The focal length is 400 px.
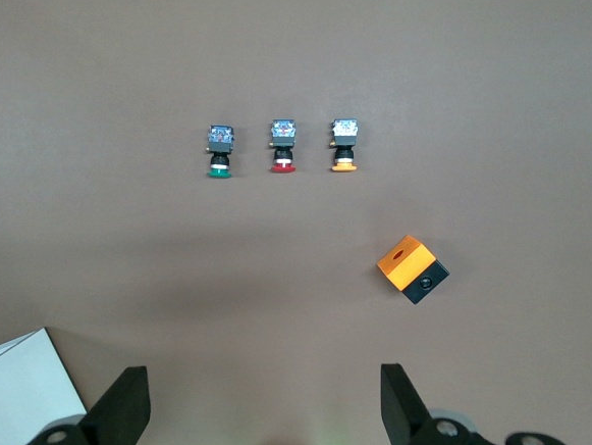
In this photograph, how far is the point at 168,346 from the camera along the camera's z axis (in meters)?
0.687

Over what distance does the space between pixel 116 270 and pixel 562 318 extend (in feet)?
2.529

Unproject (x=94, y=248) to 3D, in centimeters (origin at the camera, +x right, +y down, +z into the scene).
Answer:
(-34.2, 4.4, 65.9)

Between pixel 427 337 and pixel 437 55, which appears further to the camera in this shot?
pixel 427 337

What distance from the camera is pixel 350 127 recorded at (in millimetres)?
604

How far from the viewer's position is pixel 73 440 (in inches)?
3.96

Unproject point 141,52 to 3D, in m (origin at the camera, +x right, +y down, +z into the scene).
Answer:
(-0.241, -0.264, 0.609)

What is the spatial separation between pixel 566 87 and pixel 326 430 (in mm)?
700

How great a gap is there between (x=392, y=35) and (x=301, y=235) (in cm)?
34.1

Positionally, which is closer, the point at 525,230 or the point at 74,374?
the point at 525,230

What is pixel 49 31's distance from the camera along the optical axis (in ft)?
1.981

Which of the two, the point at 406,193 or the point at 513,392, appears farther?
the point at 513,392

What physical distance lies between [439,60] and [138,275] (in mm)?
599

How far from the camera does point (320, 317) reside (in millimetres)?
679

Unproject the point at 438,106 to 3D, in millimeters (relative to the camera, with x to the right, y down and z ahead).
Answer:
(223, -181, 621)

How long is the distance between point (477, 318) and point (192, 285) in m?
0.494

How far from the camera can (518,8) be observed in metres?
0.597

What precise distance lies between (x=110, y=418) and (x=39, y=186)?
654 mm

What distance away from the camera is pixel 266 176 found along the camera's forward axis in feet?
2.100

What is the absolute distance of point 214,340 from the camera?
0.686 metres

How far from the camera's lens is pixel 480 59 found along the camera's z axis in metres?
0.610
